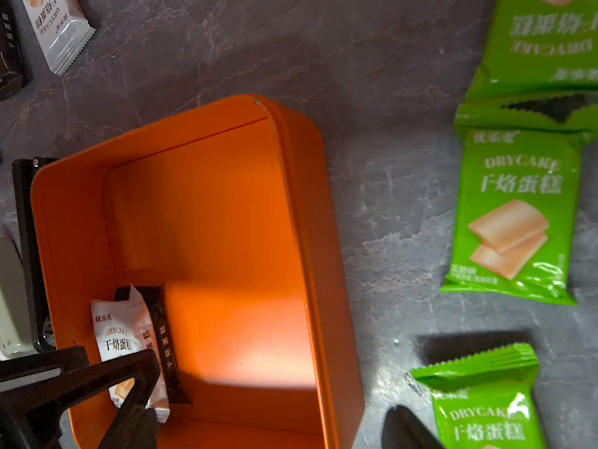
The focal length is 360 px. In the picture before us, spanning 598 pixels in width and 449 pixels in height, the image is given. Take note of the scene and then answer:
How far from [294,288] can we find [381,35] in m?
0.14

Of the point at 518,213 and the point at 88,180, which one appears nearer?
the point at 518,213

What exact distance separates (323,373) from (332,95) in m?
0.14

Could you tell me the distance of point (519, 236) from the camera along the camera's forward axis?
0.17m

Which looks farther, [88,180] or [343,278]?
[88,180]

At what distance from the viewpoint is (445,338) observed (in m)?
0.20

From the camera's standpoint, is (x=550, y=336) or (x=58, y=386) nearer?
(x=58, y=386)

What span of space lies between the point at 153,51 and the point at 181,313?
0.576 ft

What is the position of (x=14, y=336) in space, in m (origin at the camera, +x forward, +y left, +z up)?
(0.296, 0.253, -0.093)

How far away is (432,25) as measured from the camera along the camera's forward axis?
0.18 m

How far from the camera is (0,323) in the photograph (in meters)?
0.30

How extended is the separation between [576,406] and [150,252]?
10.19 inches

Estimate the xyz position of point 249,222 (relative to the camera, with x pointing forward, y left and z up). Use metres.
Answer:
(0.229, 0.033, 0.001)

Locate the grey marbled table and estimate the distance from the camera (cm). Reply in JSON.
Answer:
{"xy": [369, 50], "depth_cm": 19.6}

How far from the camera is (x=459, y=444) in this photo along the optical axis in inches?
7.24

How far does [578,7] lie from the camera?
6.01 inches

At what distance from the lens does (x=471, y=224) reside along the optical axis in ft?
0.57

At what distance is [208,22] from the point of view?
0.23m
